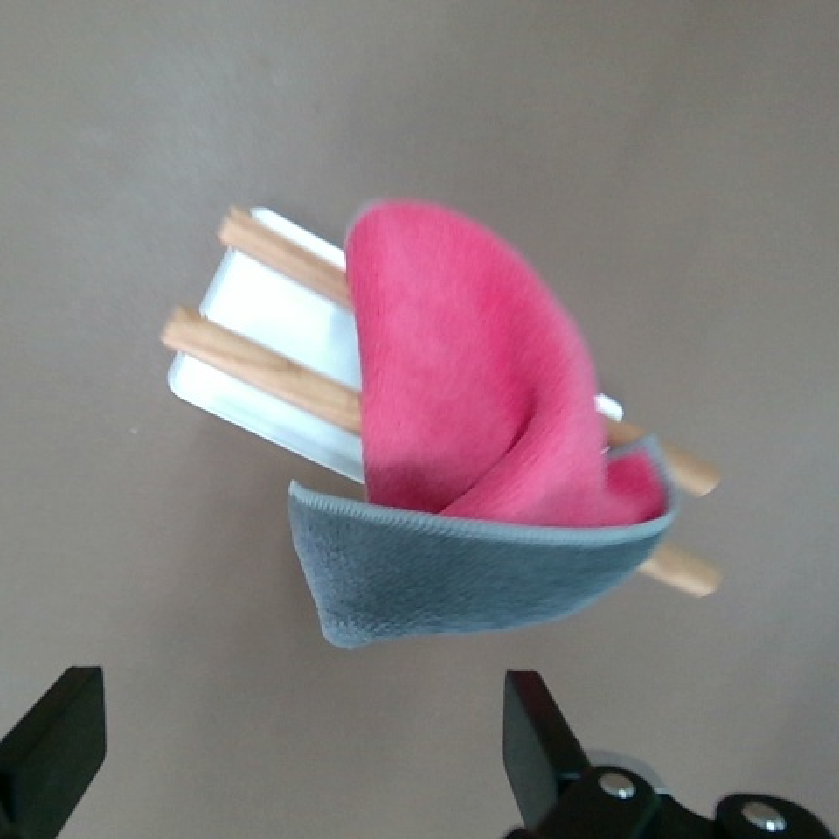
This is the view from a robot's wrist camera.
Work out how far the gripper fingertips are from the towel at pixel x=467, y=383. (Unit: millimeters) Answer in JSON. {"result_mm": 121}
